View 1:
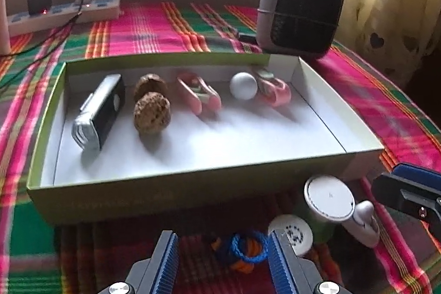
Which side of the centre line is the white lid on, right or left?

Right.

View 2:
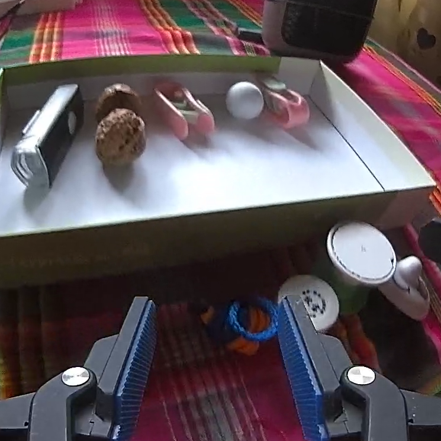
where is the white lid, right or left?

Right.

